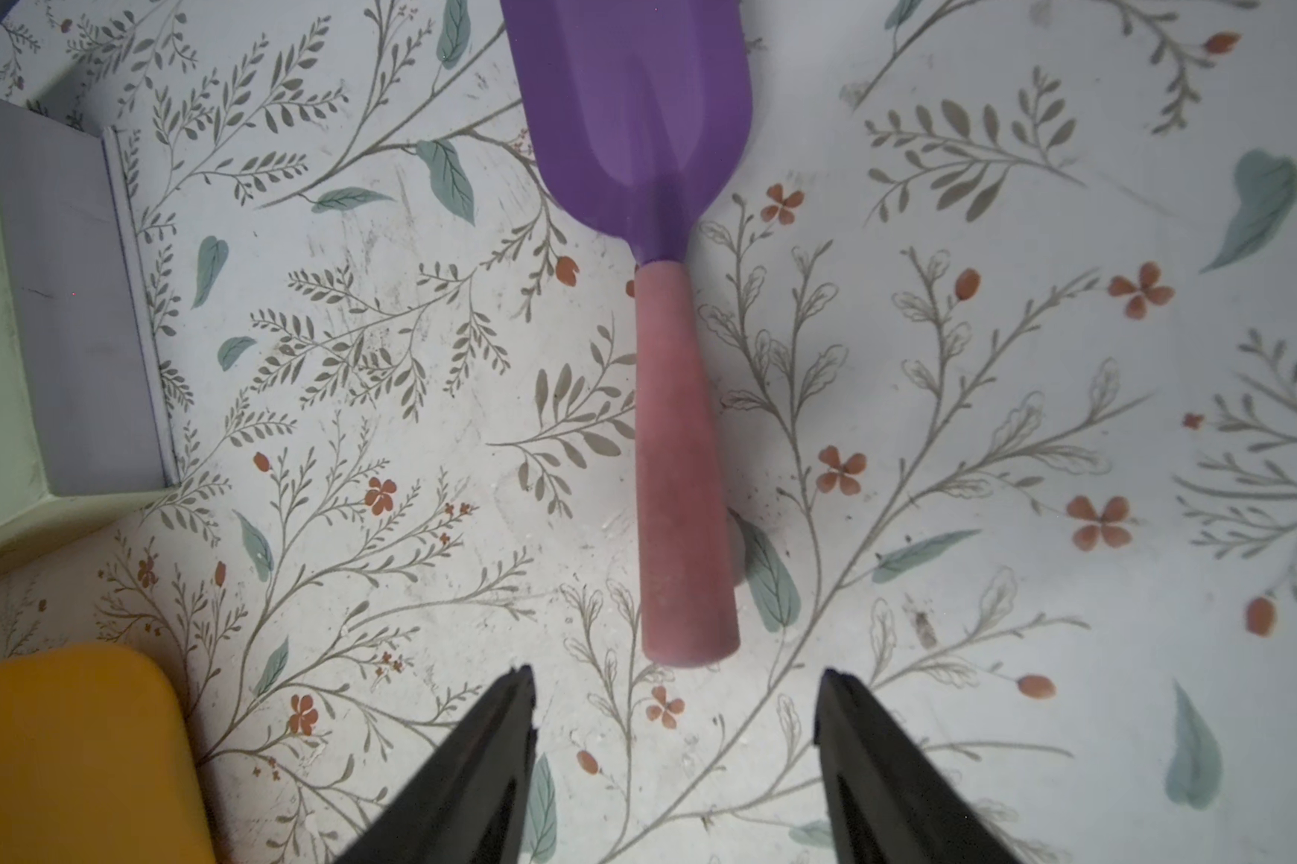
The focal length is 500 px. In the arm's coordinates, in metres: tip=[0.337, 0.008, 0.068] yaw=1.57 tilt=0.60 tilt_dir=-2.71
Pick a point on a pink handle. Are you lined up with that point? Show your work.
Pink handle: at (685, 568)
Going straight down, the gripper lands at: (718, 646)
Offset right in the picture ≈ -0.008 m
Offset up in the picture ≈ 0.018 m
Picture right, in the arm's axes = (cos(yaw), sin(yaw)) = (cos(1.57), sin(1.57)) = (0.001, 1.000)
Picture up, in the arm's axes = (-sin(yaw), cos(yaw)) = (-1.000, 0.001)
Move = offset right × picture right + offset up × picture up = -0.008 × (0.001, 1.000) + 0.018 × (-1.000, 0.001) = (-0.018, -0.008) m
Goal = tip + move = (0.337, 0.008) + (-0.018, -0.008) = (0.319, 0.000) m
Length of the move = √((-0.018)² + (-0.008)²) = 0.01970 m
Lined up (within 0.02 m)? 0.01970 < 0.02, so yes
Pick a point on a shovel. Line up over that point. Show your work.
Shovel: at (631, 59)
Going straight down, the gripper lands at: (718, 646)
Offset right in the picture ≈ -0.029 m
Offset up in the picture ≈ 0.157 m
Picture right, in the arm's axes = (cos(yaw), sin(yaw)) = (cos(1.57), sin(1.57)) = (0.001, 1.000)
Picture up, in the arm's axes = (-sin(yaw), cos(yaw)) = (-1.000, 0.001)
Move = offset right × picture right + offset up × picture up = -0.029 × (0.001, 1.000) + 0.157 × (-1.000, 0.001) = (-0.157, -0.029) m
Goal = tip + move = (0.337, 0.008) + (-0.157, -0.029) = (0.180, -0.021) m
Length of the move = √((-0.157)² + (-0.029)²) = 0.160 m
Lined up to begin with (within 0.02 m)? 0.160 ≥ 0.02, so no
